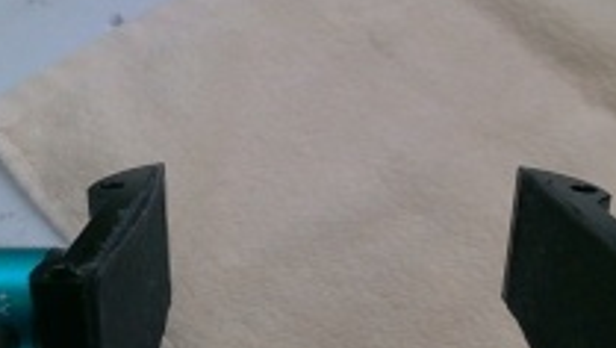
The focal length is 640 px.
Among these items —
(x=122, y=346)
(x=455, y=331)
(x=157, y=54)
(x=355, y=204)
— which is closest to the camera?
(x=122, y=346)

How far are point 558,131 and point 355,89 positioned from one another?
0.070 m

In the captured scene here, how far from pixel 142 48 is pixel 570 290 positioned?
180mm

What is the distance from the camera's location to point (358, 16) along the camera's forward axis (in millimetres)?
248

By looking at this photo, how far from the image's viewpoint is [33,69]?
8.61 inches

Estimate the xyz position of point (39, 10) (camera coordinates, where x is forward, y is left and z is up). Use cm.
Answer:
(23.7, 10.1, 6.2)

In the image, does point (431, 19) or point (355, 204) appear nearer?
point (355, 204)

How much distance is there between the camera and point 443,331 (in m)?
0.175

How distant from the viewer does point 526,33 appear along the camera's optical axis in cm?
24.9

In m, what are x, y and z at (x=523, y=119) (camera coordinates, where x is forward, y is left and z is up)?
(0.223, -0.073, 0.019)

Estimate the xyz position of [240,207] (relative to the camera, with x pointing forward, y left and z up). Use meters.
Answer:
(0.192, 0.021, -0.010)

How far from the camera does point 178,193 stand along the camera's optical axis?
194 mm

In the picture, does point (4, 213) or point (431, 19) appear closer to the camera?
point (4, 213)

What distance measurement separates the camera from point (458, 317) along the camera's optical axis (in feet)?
0.584

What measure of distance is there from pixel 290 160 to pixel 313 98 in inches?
1.11

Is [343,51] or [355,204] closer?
[355,204]

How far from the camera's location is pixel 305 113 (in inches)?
8.52

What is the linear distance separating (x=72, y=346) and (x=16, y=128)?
15.4 cm

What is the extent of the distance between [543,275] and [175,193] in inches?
4.90

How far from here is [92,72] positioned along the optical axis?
0.220 metres

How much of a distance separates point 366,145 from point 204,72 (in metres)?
0.063

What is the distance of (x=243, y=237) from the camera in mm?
187

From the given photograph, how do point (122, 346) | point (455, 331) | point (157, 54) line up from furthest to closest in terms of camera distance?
point (157, 54) → point (455, 331) → point (122, 346)
